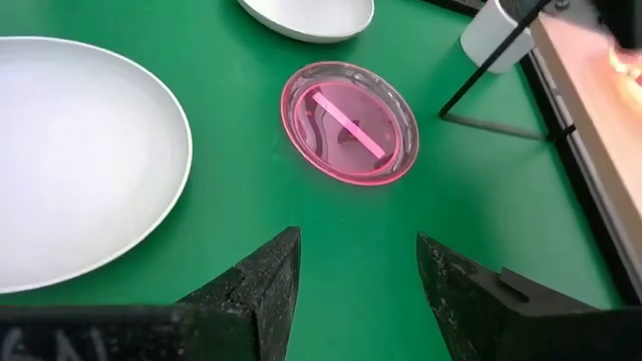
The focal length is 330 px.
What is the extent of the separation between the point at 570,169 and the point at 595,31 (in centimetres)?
19.1

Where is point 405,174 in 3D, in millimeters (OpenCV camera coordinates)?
(88, -8, 345)

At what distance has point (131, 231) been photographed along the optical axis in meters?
0.225

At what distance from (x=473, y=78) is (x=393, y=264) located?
0.220 m

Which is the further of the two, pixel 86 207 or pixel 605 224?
pixel 605 224

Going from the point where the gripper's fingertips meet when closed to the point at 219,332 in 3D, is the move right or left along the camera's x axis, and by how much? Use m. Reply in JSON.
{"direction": "left", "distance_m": 0.026}

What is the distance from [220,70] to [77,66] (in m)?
0.117

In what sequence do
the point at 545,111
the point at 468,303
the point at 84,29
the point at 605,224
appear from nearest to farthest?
1. the point at 468,303
2. the point at 84,29
3. the point at 605,224
4. the point at 545,111

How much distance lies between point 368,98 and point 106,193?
0.889 feet

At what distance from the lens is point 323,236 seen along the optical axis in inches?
11.13

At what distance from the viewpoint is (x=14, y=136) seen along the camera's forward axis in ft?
0.768

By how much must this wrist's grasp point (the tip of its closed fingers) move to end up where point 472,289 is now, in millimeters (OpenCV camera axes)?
(22, 5, -38)

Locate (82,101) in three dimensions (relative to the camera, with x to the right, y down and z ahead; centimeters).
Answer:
(-19.4, -6.5, 26.0)

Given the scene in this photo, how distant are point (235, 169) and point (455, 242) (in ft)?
0.742

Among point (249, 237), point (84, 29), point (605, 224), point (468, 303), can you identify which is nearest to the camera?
point (468, 303)

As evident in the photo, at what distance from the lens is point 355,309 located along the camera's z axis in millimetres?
264

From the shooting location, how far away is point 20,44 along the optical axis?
0.244m

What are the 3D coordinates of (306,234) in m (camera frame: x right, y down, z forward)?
(-0.014, 0.044, 0.279)

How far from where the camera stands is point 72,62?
26.0 centimetres

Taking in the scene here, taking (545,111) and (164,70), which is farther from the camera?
(545,111)

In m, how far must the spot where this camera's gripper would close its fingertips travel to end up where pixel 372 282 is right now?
0.185

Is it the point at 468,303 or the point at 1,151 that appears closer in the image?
the point at 468,303

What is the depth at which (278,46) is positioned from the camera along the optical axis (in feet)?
1.205

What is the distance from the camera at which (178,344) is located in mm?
38

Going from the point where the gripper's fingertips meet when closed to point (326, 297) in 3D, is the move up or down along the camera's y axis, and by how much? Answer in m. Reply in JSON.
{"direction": "down", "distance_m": 0.073}

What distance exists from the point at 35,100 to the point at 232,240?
185 millimetres

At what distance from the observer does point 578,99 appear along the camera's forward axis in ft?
0.810
